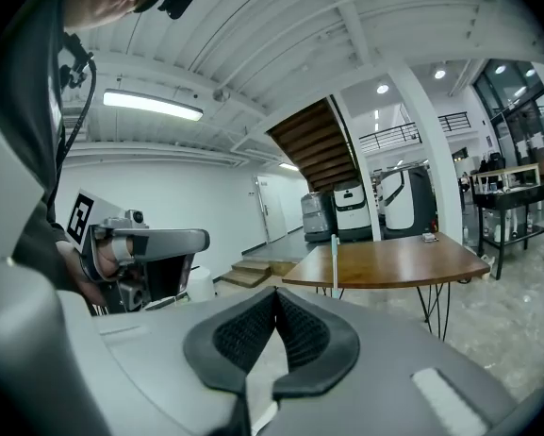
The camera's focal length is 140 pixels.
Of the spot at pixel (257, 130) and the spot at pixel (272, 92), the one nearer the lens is the spot at pixel (272, 92).
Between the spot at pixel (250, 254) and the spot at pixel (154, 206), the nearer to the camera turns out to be the spot at pixel (154, 206).
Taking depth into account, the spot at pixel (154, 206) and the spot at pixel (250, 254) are 2.21 metres apart.
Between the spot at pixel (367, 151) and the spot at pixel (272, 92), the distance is 6.27 metres.
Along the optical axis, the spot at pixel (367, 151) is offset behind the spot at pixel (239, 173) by 2.10 metres.
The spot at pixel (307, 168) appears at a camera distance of 3.35 metres.
